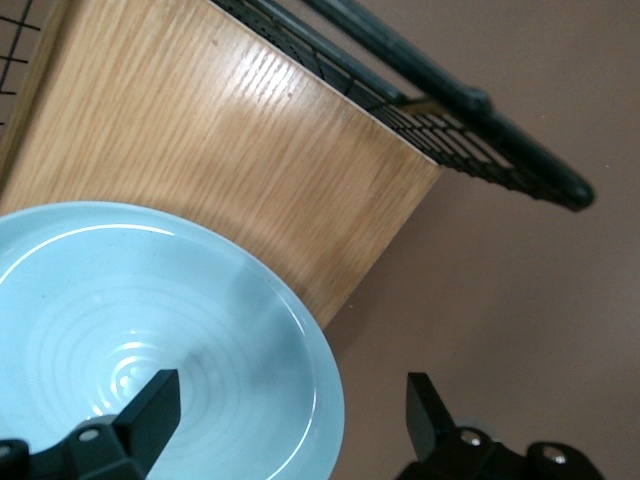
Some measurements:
the spot at (198, 212) depth value: 158 mm.
the spot at (295, 460) depth value: 183 mm.
the spot at (361, 184) depth value: 154 mm.
the spot at (239, 247) depth value: 150 mm.
the spot at (325, 444) depth value: 175 mm.
the spot at (241, 401) depth value: 177 mm.
dist the spot at (325, 444) to the spot at (361, 184): 118 mm.
